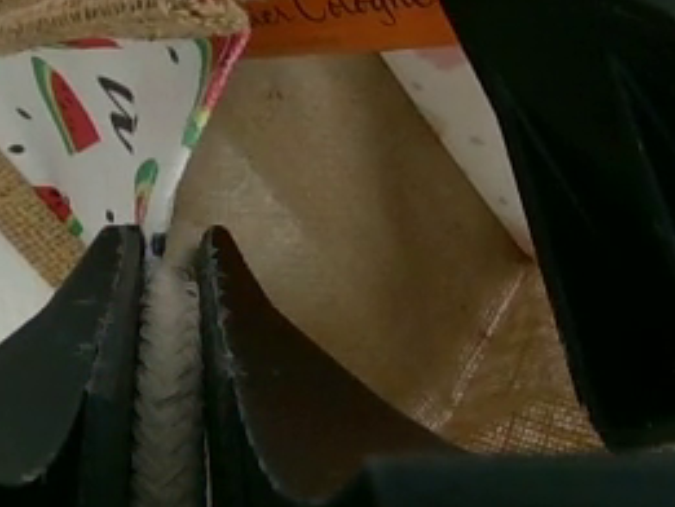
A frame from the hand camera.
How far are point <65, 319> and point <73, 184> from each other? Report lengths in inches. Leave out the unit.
5.5

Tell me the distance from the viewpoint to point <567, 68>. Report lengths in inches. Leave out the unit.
5.9

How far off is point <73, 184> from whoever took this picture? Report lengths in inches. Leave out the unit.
9.4

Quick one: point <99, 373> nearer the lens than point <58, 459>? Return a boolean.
False

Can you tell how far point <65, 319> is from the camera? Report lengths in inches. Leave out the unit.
4.1

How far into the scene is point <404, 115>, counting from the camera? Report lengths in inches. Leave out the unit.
13.0

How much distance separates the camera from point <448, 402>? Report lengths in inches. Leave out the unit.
13.6

